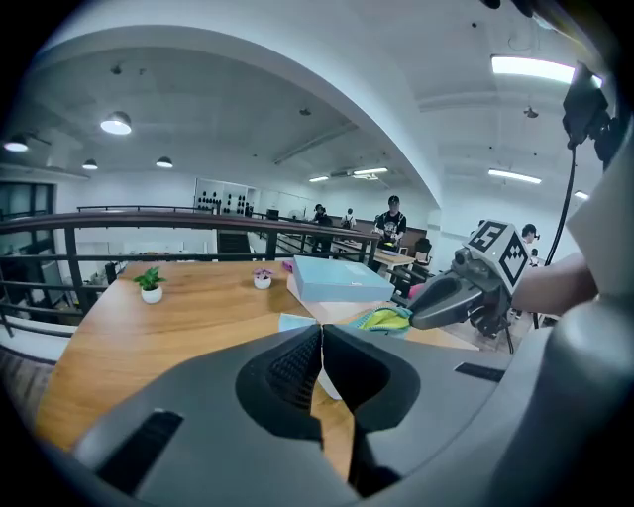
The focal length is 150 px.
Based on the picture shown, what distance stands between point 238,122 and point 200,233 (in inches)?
134.66

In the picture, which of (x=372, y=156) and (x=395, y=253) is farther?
(x=372, y=156)

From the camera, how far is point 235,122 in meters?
2.70

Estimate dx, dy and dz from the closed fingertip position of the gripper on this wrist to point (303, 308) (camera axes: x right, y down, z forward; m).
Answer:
(-0.055, 0.127, 0.353)

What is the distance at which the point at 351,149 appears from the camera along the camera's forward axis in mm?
3596

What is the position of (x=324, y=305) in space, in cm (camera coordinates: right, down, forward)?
(1.7, 14.7, 39.9)

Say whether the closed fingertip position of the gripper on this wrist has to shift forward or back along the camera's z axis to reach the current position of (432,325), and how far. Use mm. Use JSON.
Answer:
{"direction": "forward", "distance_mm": 46}

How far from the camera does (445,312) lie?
0.15m

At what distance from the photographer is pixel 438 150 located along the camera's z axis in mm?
2532

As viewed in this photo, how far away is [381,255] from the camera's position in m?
1.85

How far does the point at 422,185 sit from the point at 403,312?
3.26 meters

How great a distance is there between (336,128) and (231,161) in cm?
361.4

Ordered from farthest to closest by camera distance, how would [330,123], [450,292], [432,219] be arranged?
[432,219]
[330,123]
[450,292]

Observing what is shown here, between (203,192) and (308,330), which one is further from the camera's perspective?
(203,192)

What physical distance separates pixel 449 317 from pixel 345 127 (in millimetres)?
3736

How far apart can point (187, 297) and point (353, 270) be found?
1.851 feet

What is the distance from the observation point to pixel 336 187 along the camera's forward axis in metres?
5.75

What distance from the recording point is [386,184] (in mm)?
4483

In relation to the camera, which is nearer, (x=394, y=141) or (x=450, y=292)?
(x=450, y=292)

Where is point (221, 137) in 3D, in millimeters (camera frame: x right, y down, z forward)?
(-2888, -3449, 3338)

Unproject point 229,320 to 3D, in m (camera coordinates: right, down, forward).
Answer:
(-0.229, 0.175, 0.333)

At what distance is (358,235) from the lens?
4.819ft

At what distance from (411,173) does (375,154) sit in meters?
2.06

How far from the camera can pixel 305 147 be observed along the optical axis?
375.0 centimetres

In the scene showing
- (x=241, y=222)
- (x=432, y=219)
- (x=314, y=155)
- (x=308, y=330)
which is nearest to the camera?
(x=308, y=330)

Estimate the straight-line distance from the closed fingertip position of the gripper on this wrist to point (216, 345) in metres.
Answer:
0.30

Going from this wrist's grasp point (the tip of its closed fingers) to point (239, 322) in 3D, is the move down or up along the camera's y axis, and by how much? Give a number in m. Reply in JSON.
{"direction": "down", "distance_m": 0.126}
